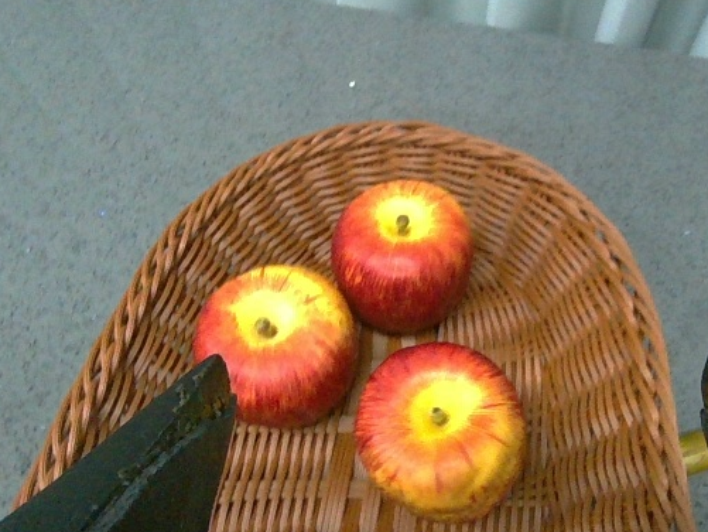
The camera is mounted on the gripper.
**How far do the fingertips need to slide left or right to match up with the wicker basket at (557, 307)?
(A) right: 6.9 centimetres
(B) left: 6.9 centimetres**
(A)

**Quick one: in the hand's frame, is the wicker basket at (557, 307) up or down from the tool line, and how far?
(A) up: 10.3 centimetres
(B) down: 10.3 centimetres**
(B)

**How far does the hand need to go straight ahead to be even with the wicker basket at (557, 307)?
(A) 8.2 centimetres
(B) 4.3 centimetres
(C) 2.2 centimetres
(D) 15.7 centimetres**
(D)

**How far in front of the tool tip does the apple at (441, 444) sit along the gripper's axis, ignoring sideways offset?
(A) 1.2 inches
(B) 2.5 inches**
(B)

